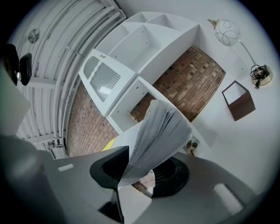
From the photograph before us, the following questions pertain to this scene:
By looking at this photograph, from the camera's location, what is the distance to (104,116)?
1.217 ft

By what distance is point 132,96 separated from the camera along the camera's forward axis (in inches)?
15.68

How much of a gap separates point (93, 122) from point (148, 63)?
103.4cm

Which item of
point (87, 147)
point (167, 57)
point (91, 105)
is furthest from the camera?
point (87, 147)

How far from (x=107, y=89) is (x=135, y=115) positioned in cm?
36.2

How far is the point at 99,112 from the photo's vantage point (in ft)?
2.681

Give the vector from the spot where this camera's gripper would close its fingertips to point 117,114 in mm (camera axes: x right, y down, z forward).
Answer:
(-142, -42, 319)

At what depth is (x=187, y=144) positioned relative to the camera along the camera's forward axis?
1.060ft

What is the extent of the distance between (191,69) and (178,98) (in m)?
0.320

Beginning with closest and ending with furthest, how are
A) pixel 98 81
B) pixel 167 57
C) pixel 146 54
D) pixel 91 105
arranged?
pixel 167 57, pixel 98 81, pixel 146 54, pixel 91 105

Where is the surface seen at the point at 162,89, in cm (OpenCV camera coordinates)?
(20.5, -21.2, 56.6)

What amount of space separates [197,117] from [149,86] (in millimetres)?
455

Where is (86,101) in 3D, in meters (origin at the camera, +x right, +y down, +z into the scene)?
(-0.908, -0.187, 0.927)

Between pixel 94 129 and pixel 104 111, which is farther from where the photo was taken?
pixel 94 129

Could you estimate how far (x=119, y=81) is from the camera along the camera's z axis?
32.2cm

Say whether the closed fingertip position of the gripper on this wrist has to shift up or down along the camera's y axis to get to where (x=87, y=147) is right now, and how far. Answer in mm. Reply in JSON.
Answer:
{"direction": "down", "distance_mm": 623}

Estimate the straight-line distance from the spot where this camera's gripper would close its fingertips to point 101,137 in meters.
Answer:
0.949

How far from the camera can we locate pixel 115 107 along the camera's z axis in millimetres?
356

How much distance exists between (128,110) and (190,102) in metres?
0.539

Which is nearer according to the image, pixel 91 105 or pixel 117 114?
pixel 117 114

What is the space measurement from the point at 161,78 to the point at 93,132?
1.154 meters

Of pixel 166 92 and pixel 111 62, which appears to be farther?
pixel 166 92

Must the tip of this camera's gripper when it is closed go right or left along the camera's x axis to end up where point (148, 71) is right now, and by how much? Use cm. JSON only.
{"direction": "right", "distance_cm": 5.6}

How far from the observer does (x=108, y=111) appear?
363mm

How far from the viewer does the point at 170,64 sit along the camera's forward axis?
44.3cm

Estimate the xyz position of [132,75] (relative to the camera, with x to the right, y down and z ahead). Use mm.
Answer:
(-37, -179, 296)

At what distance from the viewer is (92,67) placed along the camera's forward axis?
438 millimetres
